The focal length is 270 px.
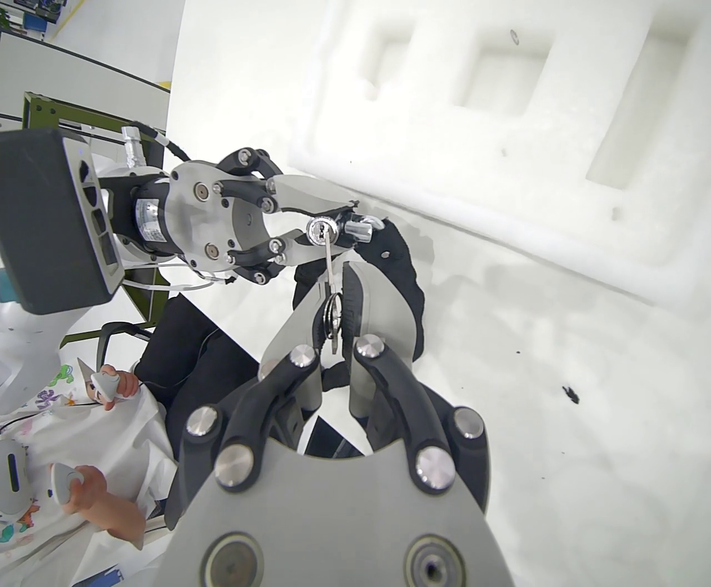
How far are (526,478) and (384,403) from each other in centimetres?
23.0

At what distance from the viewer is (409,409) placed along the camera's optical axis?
0.070 meters

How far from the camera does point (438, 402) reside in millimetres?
78

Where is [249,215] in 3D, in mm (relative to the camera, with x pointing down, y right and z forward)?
(-45, -63, 177)

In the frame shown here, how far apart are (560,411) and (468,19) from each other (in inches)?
11.27

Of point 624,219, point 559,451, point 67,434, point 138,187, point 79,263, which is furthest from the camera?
point 67,434

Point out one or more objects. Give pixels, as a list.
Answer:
- key ring (334, 313)

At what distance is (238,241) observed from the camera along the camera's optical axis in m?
0.169

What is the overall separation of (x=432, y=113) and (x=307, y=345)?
188 millimetres

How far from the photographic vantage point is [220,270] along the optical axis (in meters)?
0.181

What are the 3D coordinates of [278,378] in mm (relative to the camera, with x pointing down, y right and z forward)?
(29, -20, 80)

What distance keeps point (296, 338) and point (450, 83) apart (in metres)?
0.200

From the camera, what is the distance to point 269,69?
31.0 centimetres

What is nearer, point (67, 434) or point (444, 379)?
point (444, 379)

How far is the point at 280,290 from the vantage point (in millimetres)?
349

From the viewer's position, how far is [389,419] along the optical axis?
2.95 inches

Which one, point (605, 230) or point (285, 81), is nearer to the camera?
point (605, 230)

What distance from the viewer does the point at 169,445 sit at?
614 millimetres
